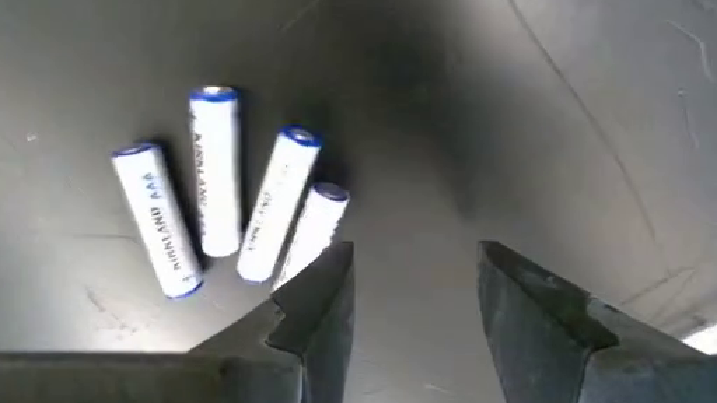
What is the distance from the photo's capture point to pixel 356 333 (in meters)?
0.149

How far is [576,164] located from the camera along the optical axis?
120mm

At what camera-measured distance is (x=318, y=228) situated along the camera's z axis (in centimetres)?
12.4

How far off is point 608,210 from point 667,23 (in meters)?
0.050

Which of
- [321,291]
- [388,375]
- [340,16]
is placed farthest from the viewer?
[388,375]

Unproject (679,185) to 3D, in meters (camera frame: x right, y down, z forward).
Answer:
(0.088, -0.004, 0.121)

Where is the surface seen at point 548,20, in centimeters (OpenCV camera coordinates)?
(4.5, -4.3, 10.5)

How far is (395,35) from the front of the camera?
10.8cm

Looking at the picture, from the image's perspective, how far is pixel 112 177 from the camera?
12.9 cm

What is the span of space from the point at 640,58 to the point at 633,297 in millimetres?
72

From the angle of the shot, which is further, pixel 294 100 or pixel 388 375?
pixel 388 375

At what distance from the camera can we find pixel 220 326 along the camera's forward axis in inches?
5.89

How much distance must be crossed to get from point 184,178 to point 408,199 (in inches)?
2.49

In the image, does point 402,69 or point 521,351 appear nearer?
point 521,351

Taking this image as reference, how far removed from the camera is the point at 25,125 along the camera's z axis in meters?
0.123

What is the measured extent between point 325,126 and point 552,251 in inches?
2.95

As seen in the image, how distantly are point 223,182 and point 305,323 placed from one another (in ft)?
0.208

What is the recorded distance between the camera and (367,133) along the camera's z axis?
0.392 feet

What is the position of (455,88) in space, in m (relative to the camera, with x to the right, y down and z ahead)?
(0.025, -0.029, 0.113)

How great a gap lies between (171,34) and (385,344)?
0.111 meters

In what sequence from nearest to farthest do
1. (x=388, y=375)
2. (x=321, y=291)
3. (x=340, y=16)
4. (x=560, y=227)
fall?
(x=321, y=291) < (x=340, y=16) < (x=560, y=227) < (x=388, y=375)

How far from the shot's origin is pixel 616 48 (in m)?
0.107

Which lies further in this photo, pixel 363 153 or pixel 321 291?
pixel 363 153
